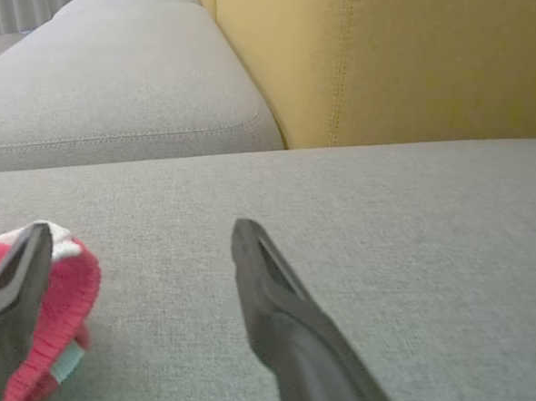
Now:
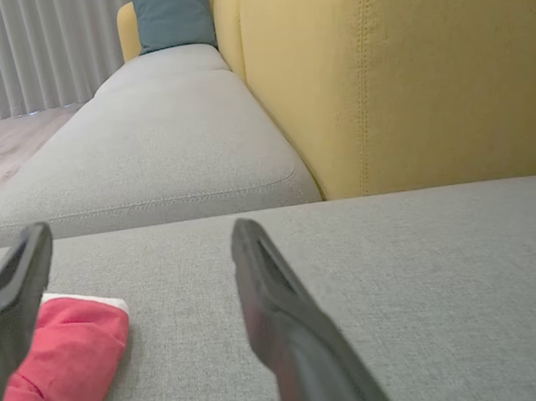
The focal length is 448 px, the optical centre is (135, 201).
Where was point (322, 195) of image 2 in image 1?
[285, 143]
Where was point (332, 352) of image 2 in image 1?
on the gripper
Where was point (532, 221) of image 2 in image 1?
[528, 189]
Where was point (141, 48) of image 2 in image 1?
out of view
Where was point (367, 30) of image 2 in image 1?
out of view
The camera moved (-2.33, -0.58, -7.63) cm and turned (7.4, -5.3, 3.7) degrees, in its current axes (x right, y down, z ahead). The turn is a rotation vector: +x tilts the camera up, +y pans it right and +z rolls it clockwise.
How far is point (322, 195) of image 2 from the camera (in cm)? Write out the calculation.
In image 1: (285, 143)
Lens distortion: small
Corrected for the turn = (285, 143) rotated by (-7.4, 5.3, -3.7) degrees = (329, 189)
Parallax in x = 329 − 322 = 7 px, too small to triangulate
Depth ≈ 67.3 cm
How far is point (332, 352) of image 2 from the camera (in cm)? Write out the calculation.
In image 1: it moves with the camera, so can't triangulate
Depth ≈ 6.9 cm
